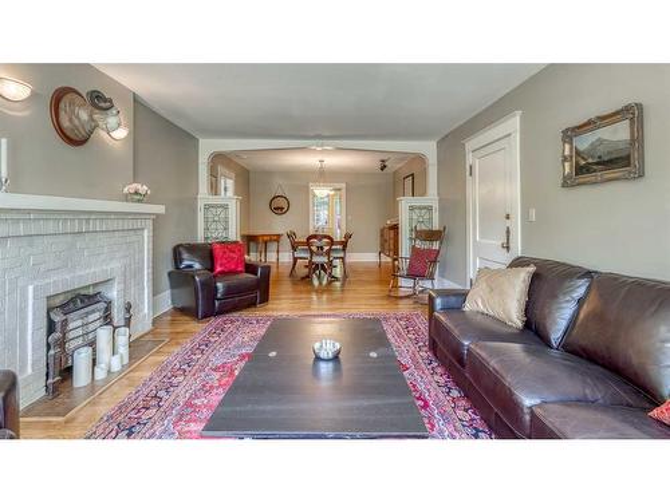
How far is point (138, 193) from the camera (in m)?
3.25
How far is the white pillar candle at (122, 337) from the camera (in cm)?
271.6
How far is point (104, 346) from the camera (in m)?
2.52
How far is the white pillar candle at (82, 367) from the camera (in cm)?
229.9
